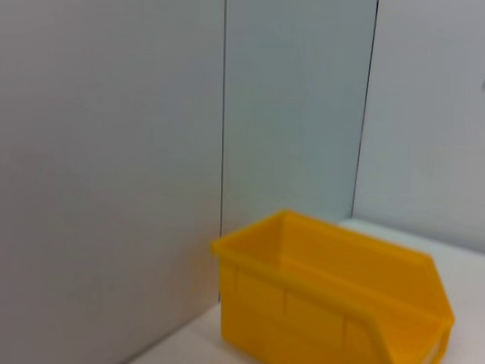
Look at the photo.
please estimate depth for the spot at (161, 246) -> Roughly 489 mm
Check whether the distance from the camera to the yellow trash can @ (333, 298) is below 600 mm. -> Yes
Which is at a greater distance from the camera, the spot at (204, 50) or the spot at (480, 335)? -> The spot at (480, 335)
